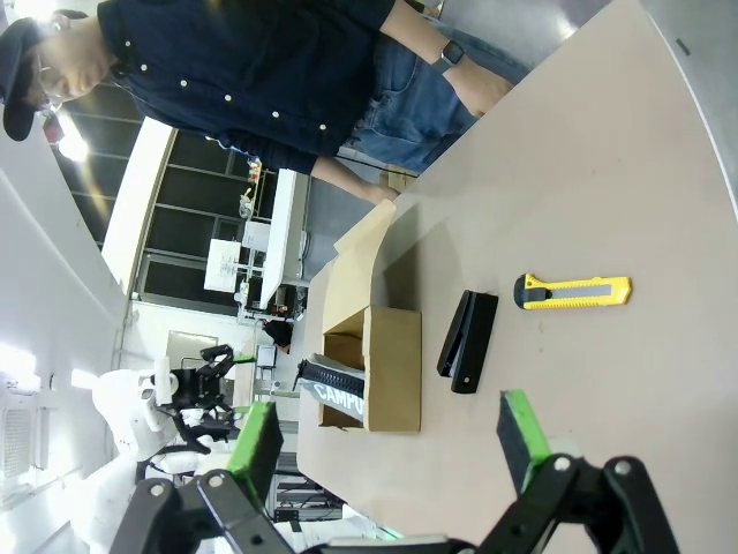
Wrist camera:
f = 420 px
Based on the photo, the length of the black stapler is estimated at 11.8 cm.
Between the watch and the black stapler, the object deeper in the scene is the watch.
